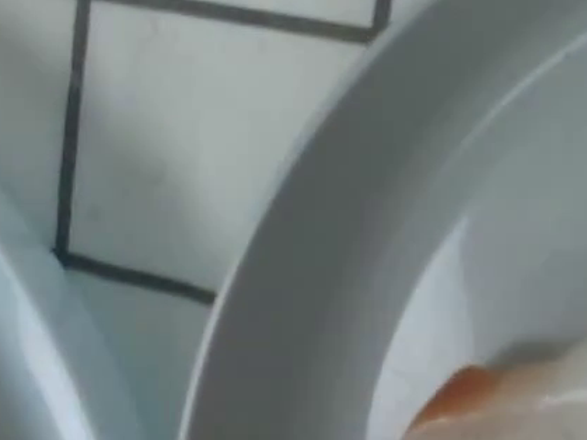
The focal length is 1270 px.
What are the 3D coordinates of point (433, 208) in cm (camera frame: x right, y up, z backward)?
(1.7, 0.1, -15.8)

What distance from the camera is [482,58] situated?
147 mm

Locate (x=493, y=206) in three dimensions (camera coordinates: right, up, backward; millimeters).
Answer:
(25, 2, -156)

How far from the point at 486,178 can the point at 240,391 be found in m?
0.04

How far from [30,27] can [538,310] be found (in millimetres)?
90

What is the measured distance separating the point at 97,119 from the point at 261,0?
0.03m

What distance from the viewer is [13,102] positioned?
198mm

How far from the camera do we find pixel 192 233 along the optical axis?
184 millimetres

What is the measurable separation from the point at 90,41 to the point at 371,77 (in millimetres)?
59

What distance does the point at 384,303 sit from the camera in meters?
0.16

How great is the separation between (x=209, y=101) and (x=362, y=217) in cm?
3.4

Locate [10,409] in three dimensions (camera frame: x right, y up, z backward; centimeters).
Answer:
(-4.2, -2.8, -20.0)

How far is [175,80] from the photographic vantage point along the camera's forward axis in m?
0.18

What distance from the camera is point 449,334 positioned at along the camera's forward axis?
160 millimetres

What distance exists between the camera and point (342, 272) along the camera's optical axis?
0.530ft

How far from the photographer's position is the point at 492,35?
0.475ft

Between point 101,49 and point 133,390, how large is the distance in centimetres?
5.0

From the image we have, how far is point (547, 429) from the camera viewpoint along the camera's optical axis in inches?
5.94
